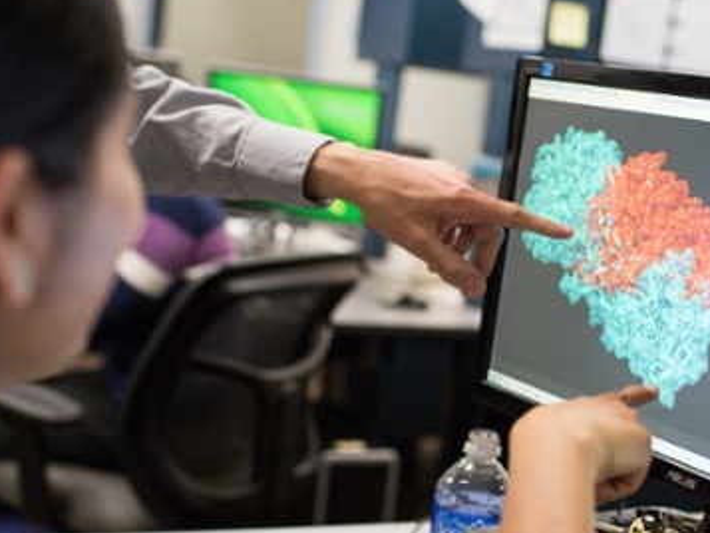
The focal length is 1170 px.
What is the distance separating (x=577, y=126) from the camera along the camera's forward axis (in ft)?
3.37

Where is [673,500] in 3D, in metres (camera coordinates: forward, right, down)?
(1.93, 0.54, 0.40)

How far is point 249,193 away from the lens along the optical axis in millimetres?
1207

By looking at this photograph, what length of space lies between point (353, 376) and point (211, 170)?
1902mm

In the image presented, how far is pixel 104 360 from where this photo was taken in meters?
2.25

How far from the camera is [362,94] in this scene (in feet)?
10.4

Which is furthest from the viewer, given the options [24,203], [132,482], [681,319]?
[132,482]

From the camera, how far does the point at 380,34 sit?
10.8ft

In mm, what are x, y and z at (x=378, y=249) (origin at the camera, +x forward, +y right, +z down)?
(3355, 69, -48)

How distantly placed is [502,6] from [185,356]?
1.20 m

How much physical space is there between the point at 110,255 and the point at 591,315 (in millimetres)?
534

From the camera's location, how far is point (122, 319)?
2.19 m

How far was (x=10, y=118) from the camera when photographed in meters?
0.49

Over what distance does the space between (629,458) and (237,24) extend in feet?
25.3

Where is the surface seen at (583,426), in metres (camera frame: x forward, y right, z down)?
(0.77, 0.15, 0.11)

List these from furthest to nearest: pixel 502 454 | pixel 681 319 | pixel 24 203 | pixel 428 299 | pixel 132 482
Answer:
pixel 428 299 > pixel 132 482 > pixel 502 454 > pixel 681 319 > pixel 24 203

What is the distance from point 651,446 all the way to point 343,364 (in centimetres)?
223

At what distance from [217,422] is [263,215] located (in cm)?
125

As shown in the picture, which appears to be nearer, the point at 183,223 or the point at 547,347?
the point at 547,347

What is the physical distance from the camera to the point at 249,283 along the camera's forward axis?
1.86 metres

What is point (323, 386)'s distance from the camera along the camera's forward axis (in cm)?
315

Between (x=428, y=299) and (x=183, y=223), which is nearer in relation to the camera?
(x=183, y=223)
